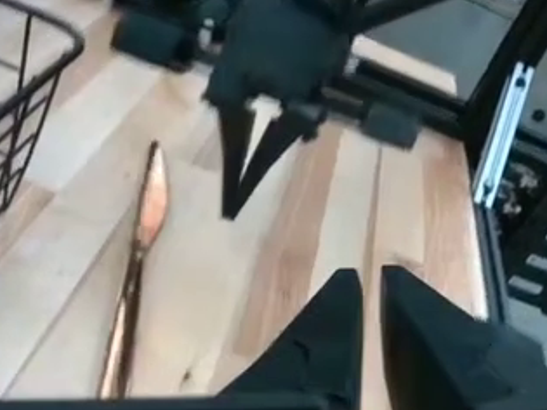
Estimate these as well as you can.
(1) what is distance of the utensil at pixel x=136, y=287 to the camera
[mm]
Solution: 345
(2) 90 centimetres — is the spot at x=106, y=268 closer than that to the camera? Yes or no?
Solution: yes
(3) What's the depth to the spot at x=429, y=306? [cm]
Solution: 8.4
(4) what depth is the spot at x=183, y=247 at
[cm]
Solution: 38.1
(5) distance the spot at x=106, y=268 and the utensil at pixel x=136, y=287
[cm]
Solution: 2.2
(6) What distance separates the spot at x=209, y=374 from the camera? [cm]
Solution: 31.7
